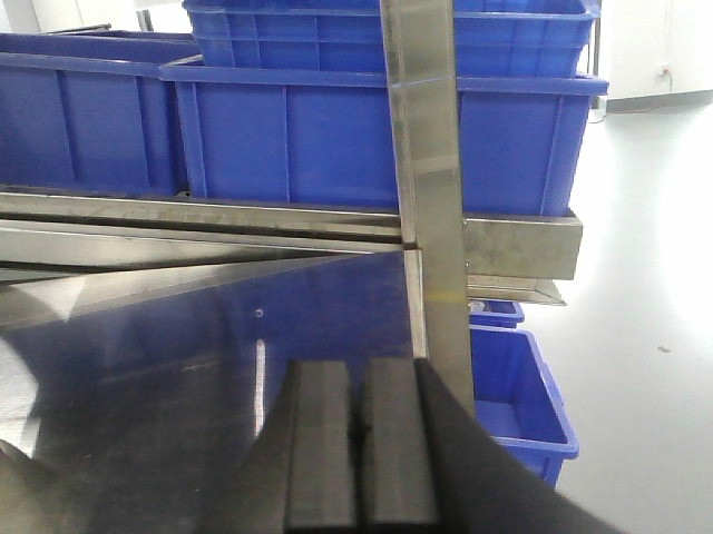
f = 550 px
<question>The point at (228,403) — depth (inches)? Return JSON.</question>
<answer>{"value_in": 14.9}</answer>
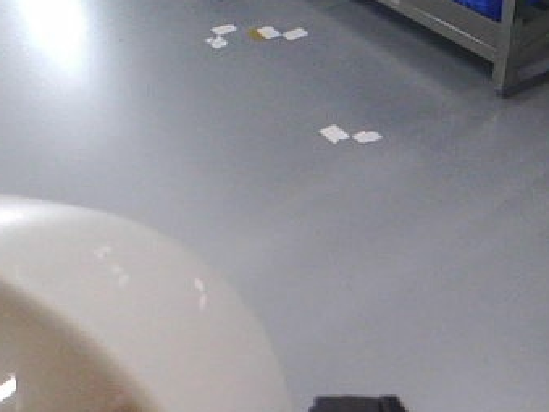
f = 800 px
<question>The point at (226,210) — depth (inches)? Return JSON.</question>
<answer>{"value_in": 65.8}</answer>
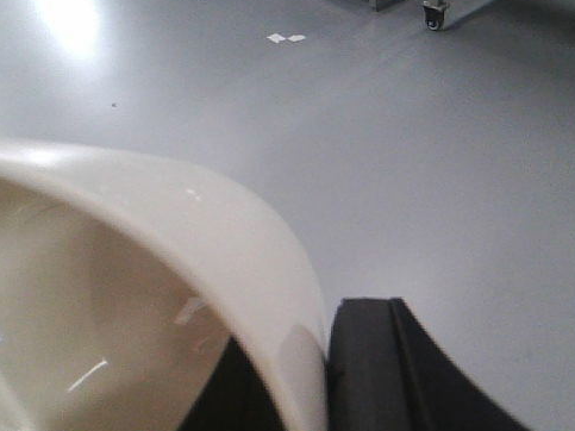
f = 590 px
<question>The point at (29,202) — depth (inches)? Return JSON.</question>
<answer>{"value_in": 6.8}</answer>
